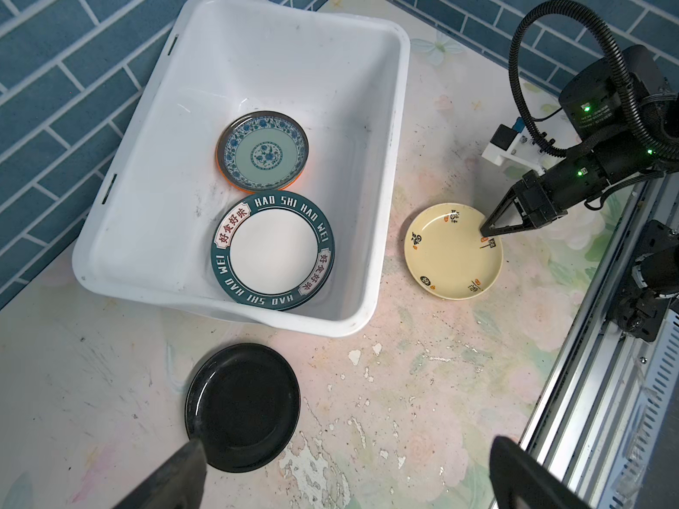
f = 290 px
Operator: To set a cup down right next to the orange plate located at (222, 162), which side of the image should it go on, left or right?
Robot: left
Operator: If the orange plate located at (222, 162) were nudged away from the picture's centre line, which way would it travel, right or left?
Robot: left
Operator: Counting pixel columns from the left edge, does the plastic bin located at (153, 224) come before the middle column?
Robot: yes
